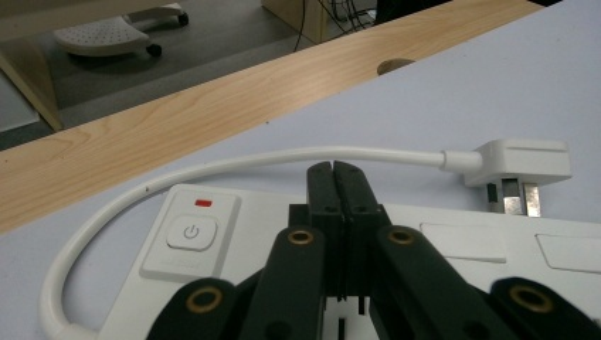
> Report the point-to-point distance between the spot at (x=75, y=183) and the spot at (x=38, y=248).
A) 110 millimetres
B) 62 millimetres
B
> Depth reading at the spot at (x=38, y=248)?
A) 76 millimetres
B) 144 millimetres
B
> Give me the depth of the spot at (x=3, y=163).
A) 206 millimetres
B) 45 millimetres
C) 96 millimetres
A
